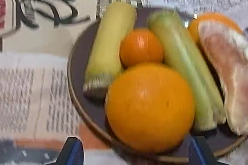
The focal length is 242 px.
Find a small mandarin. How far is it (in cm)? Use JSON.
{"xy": [142, 47], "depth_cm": 18.7}
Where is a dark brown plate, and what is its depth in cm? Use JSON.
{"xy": [78, 80], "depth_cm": 20.6}
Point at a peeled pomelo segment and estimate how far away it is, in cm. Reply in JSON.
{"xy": [235, 76], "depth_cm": 19.6}
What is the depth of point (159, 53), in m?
0.192
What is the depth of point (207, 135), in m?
0.197
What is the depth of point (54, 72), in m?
0.216
